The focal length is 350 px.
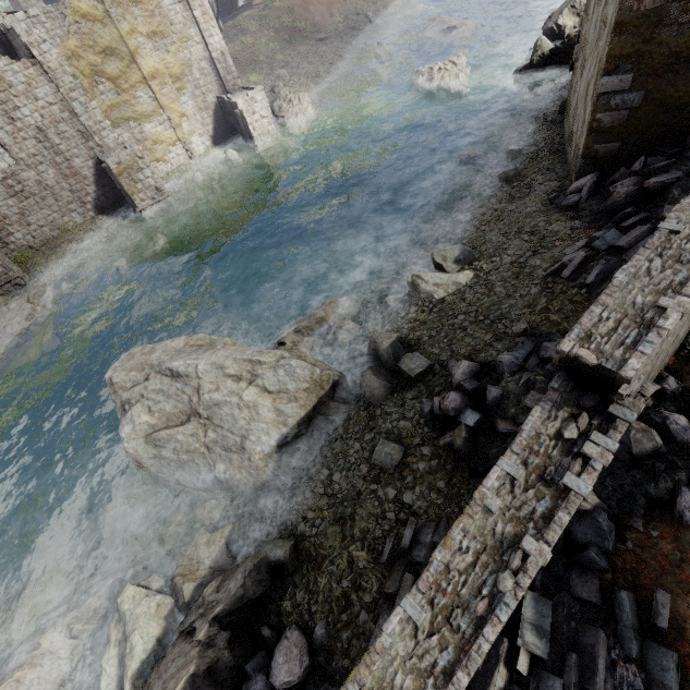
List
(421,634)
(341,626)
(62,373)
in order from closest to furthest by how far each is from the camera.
(421,634), (341,626), (62,373)

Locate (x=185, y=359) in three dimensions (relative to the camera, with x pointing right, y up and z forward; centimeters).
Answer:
(-460, -41, 1007)

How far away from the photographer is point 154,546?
33.1 feet

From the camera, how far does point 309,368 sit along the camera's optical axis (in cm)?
926

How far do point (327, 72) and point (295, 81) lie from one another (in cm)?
290

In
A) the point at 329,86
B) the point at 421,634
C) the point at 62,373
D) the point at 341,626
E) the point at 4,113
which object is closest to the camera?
the point at 421,634

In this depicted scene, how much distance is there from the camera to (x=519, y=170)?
14087 millimetres

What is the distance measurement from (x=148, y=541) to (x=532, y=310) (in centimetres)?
1248

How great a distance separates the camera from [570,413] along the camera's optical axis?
14.9 feet

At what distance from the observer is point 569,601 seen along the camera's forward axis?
511cm

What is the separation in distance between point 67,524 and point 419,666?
503 inches

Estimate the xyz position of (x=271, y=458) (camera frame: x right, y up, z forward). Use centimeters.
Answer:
(-196, -304, 937)

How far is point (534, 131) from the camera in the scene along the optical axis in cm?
1538

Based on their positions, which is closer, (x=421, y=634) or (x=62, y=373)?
(x=421, y=634)

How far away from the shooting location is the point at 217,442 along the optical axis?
32.0 ft

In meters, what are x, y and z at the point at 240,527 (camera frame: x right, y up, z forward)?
(-2.66, -4.62, 8.85)

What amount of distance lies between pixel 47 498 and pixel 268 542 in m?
10.5

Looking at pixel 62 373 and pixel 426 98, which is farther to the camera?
pixel 426 98

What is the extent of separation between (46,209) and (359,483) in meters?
26.3

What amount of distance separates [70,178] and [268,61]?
2000 centimetres

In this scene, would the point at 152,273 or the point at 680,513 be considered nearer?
the point at 680,513

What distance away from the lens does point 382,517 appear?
723 centimetres

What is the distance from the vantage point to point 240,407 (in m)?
9.39
